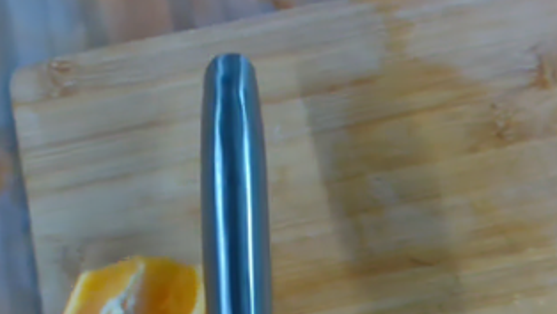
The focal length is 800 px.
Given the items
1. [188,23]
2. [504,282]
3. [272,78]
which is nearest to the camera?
[504,282]

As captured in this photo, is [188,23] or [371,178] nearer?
[371,178]

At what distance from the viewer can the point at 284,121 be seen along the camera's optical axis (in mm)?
336

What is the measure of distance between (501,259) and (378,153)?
6.4 centimetres

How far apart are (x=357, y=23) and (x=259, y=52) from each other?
0.044m

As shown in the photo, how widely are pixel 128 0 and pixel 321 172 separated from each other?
4.80 inches

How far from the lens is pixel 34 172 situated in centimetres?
32.7

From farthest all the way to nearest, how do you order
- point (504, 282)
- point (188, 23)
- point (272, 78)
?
point (188, 23) → point (272, 78) → point (504, 282)

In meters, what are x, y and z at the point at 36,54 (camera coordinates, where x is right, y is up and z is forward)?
(-0.109, 0.046, 0.359)

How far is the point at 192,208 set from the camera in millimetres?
324

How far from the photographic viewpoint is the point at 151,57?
34.4 centimetres

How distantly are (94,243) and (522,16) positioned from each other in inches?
8.04

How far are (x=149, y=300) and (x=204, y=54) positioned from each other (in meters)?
0.115

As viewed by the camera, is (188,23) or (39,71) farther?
(188,23)

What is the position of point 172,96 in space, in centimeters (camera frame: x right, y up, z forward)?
(-4.5, 2.5, 33.8)

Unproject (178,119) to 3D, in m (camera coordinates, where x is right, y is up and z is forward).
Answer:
(-0.042, 0.016, 0.335)

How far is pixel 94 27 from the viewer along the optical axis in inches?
14.29

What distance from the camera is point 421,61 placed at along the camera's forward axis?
34.5cm

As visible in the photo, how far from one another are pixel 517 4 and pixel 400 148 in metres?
0.083

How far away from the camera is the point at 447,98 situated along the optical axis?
0.340m

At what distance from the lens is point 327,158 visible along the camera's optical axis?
0.331m

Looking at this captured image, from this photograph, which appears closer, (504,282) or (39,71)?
(504,282)

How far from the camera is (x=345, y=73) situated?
1.124 ft
